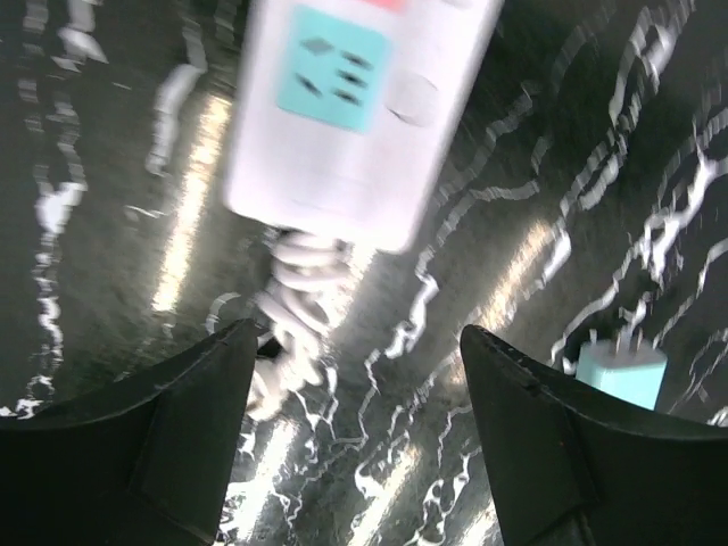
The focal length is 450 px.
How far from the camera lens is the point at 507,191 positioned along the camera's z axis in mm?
215

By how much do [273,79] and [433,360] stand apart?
0.168 m

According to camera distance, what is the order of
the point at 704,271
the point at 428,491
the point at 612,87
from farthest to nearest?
the point at 428,491
the point at 704,271
the point at 612,87

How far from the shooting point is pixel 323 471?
28.1 centimetres

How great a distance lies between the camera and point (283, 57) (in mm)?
151

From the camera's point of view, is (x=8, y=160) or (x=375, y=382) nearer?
(x=8, y=160)

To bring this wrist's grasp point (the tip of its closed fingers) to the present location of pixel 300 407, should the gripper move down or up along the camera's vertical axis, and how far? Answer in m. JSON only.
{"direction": "down", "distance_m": 0.057}

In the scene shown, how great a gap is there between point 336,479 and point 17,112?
0.839ft

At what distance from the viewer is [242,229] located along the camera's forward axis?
208mm

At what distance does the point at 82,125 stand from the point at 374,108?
0.123m

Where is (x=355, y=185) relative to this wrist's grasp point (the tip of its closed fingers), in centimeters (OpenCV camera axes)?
(-0.2, -5.5, 2.5)

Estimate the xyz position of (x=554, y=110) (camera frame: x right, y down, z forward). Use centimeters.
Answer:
(8.6, -7.6, 20.1)

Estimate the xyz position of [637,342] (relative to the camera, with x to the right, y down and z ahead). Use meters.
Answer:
(0.163, 0.039, 0.264)

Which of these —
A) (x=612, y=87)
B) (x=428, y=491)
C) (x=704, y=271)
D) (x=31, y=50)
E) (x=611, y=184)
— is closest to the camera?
(x=31, y=50)

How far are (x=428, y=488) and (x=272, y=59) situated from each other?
27.3 centimetres

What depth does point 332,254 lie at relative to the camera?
19.7 cm

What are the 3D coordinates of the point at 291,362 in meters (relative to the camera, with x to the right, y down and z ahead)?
(-0.037, 0.042, 0.221)

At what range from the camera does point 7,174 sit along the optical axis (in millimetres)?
187

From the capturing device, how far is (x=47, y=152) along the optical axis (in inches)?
7.29

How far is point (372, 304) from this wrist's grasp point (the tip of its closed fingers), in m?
0.084

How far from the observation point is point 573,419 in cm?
7.4

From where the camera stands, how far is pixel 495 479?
11.6cm

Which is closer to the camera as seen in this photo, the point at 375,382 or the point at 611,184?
the point at 611,184

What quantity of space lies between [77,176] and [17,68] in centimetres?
4.4

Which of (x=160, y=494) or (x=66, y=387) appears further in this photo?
(x=66, y=387)

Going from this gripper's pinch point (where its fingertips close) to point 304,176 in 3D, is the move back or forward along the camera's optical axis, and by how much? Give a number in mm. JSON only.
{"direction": "forward", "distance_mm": 21}

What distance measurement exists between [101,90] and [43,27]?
0.027 m
